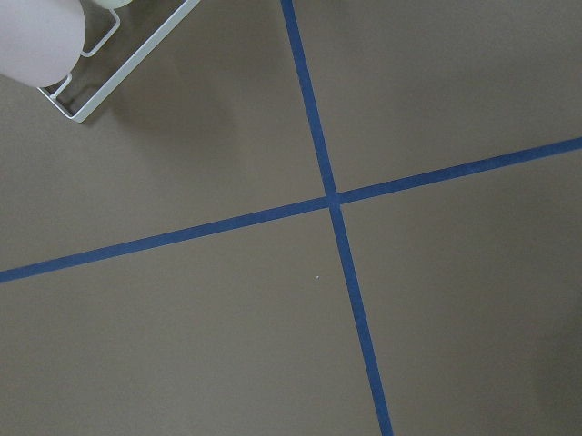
1. Depth of the surface at (566, 68) from the viewer (millimeters)? Roughly is fine. Digits only.
358
2. Distance between the surface at (85, 79) and the surface at (536, 55) please
Give it in millimeters. Roughly is fine. Digits only.
398
3. depth from camera for the surface at (536, 55)
Give it in millimeters. Roughly is fine. Digits only.
360
4. Give me the depth of the surface at (94, 113). Give it in millimeters. Roughly is fine. Digits only.
384
5. Depth of the surface at (94, 87) from the viewer (millimeters)? Roughly is fine. Digits only.
383
6. Measure the surface at (466, 338) to the surface at (94, 113), straight line. Give it in millimeters. Roughly is fine. Digits only.
384
